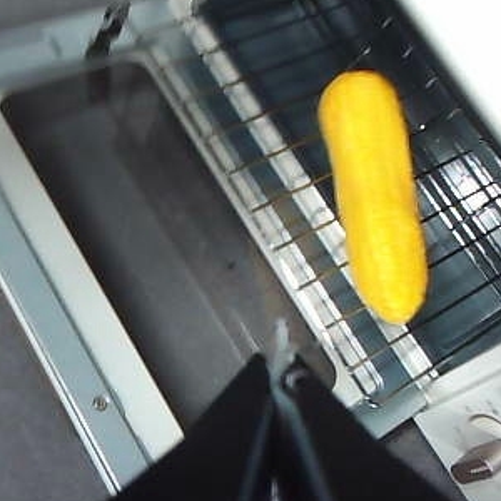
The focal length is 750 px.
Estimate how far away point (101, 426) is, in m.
0.36
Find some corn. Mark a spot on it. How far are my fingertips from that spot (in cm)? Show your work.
Where the fingertips would meet: pixel (278, 371), depth ~ 13.4 cm
Corn: pixel (374, 194), depth ~ 36.5 cm
Ahead = object depth - fingertip depth = 36.5 - 13.4 = 23.1 cm
Right of the fingertips ~ 4.7 cm
Down from the fingertips ~ -4.1 cm
Distance = sqrt(ahead**2 + right**2 + down**2) = sqrt(23.1**2 + 4.7**2 + (-4.1)**2) = 23.9 cm
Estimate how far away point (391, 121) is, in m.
0.38
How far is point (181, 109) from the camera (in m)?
0.48
